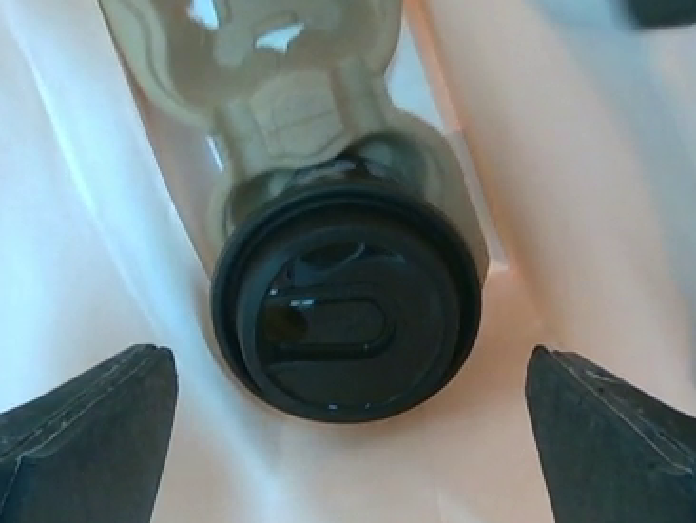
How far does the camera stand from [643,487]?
0.091 m

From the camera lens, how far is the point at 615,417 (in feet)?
0.335

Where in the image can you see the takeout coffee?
[347,305]

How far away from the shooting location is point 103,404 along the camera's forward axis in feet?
0.360

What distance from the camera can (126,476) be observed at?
0.120m

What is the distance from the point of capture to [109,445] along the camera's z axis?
113 millimetres
